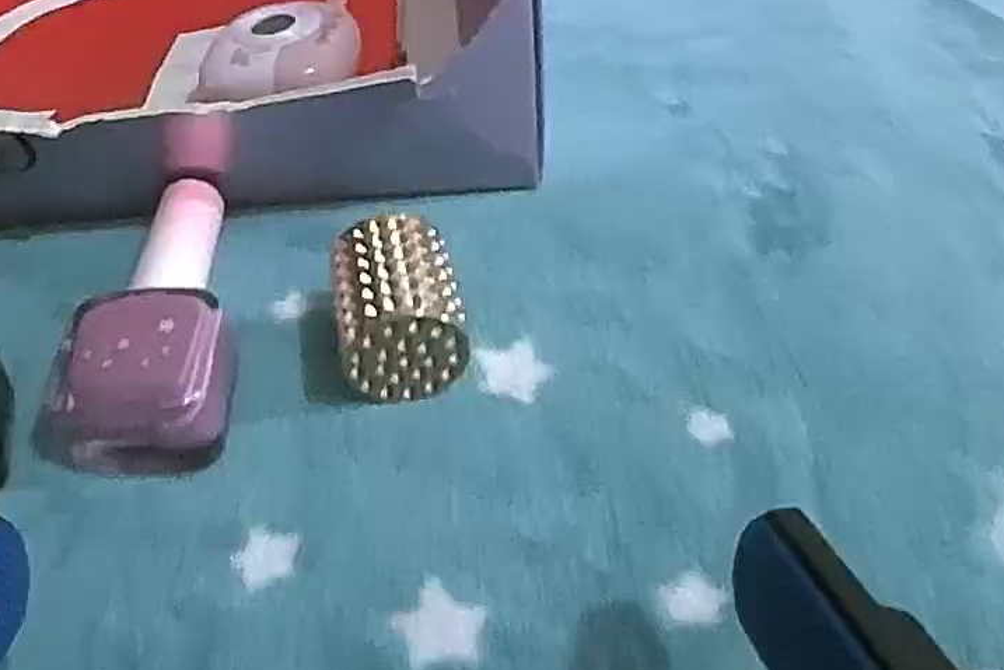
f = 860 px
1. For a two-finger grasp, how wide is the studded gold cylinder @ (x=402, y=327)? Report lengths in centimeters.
~2.5cm
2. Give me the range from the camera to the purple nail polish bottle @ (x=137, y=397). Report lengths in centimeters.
~15.8cm
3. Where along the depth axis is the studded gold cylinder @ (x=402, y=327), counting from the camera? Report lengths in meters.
~0.161m
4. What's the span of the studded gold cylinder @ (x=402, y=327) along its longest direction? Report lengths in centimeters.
~3.7cm
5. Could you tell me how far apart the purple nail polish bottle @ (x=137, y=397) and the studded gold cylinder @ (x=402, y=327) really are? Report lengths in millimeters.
~52mm
